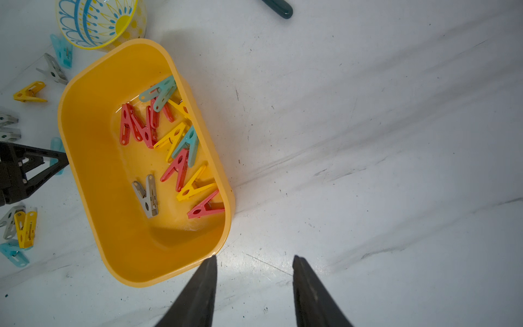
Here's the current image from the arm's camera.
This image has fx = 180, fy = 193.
### Camera distance of the red clothespin at (202, 210)?
A: 24.2cm
B: 16.1cm
A

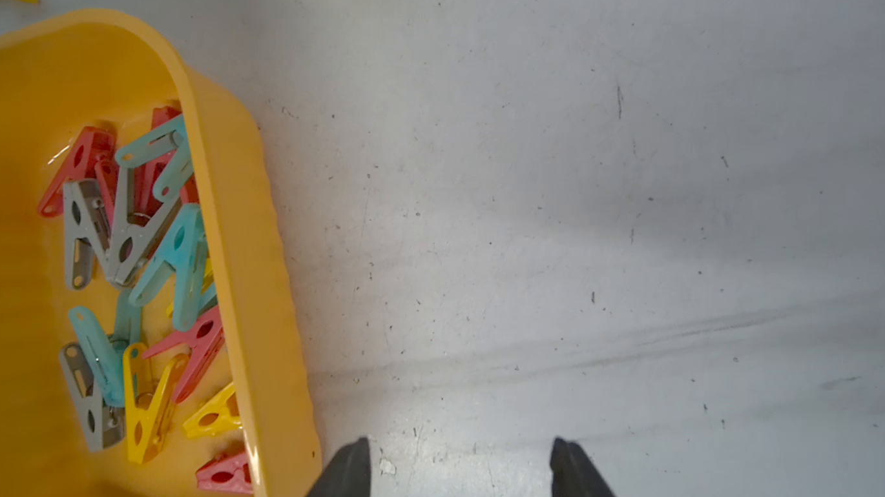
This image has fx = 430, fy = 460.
### Camera distance of the red clothespin at (202, 339)?
A: 5.8cm
B: 21.7cm
C: 11.2cm
D: 3.0cm
B

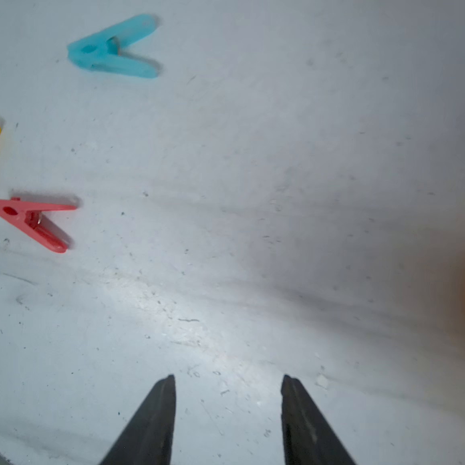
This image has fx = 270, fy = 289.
### Camera distance of the red clothespin?
A: 11.5cm
B: 18.4cm
C: 29.5cm
B

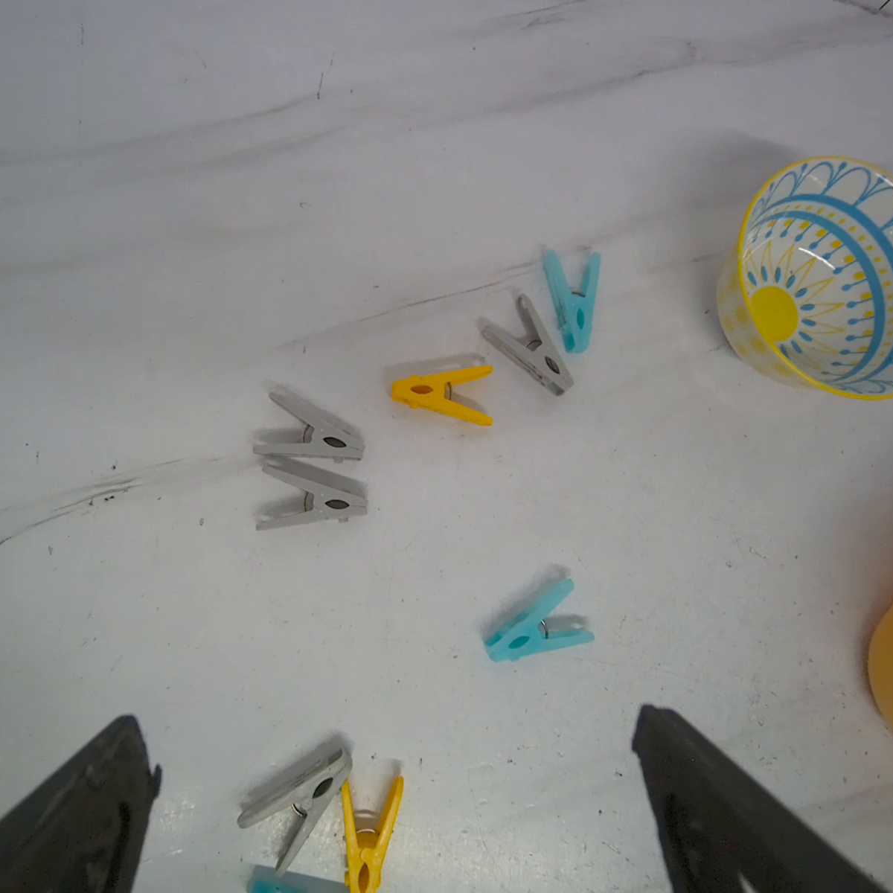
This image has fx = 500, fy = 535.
### Camera distance of the patterned bowl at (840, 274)?
A: 86.8cm
B: 50.3cm
C: 149.8cm
D: 29.1cm
D

